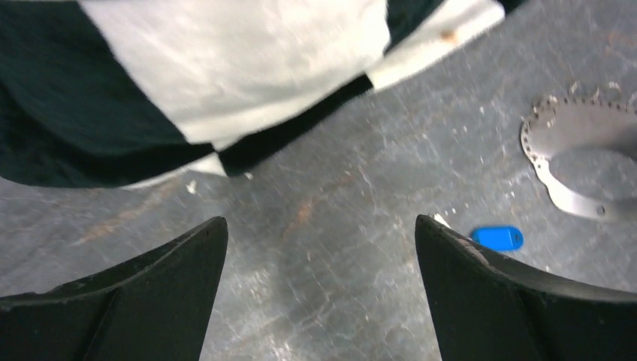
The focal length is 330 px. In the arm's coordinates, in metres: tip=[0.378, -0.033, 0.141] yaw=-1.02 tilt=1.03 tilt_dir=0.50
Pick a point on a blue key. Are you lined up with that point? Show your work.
Blue key: at (500, 238)
Going straight down, the gripper lands at: (308, 225)
Offset right in the picture ~ 0.171 m
Offset up in the picture ~ -0.014 m
Picture right, in the arm's axes = (cos(yaw), sin(yaw)) = (cos(-1.02), sin(-1.02)) = (0.523, -0.852)
Picture up, in the arm's axes = (-sin(yaw), cos(yaw)) = (0.852, 0.523)
Move = offset right * picture right + offset up * picture up = 0.171 * (0.523, -0.852) + (-0.014) * (0.852, 0.523) = (0.078, -0.153) m
Target = tip + move = (0.378, -0.033) + (0.078, -0.153) = (0.456, -0.186) m
Length of the move = sqrt(0.078**2 + (-0.153)**2) = 0.172 m
Lined up (within 0.02 m)? 0.172 >= 0.02, so no
